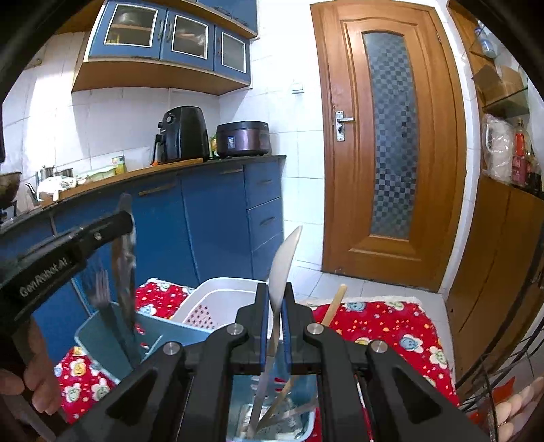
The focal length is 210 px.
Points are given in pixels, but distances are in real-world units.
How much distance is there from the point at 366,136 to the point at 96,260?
3.969ft

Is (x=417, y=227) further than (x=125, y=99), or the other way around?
(x=417, y=227)

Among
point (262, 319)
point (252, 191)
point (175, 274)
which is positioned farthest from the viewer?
point (252, 191)

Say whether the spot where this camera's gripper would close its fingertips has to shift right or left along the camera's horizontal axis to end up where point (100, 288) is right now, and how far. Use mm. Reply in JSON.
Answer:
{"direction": "left", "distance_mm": 152}

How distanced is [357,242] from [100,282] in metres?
1.278

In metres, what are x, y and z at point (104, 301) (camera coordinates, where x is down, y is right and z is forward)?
(0.058, -0.150, 0.134)

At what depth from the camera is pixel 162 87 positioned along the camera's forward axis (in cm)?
88.5

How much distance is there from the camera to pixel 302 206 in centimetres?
134.4

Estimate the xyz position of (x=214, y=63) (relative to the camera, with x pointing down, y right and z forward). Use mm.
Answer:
(-973, -327, 840)

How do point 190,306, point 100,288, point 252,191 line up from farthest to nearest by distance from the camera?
point 252,191, point 190,306, point 100,288

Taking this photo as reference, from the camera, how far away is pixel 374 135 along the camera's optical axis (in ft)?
3.095

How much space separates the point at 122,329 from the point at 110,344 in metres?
0.022

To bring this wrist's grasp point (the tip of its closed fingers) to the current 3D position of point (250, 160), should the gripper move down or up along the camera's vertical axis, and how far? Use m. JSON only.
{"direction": "up", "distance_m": 0.407}

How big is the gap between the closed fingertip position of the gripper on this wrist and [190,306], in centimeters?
16.4

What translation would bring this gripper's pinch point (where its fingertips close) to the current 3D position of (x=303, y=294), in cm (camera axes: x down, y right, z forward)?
(32.1, 18.5, 111.4)

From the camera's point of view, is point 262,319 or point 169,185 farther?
point 169,185

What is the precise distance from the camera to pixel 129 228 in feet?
0.442

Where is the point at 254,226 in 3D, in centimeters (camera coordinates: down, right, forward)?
(-5.4, -10.1, 113.1)

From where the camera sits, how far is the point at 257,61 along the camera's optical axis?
106.1 cm

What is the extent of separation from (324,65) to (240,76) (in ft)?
1.766

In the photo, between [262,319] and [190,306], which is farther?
[190,306]

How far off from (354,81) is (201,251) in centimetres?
119.1

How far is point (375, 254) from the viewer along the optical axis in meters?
1.182

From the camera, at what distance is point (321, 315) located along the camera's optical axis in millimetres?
295

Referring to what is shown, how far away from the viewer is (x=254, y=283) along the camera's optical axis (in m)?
0.276

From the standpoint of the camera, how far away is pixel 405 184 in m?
0.964

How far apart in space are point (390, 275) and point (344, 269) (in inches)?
12.41
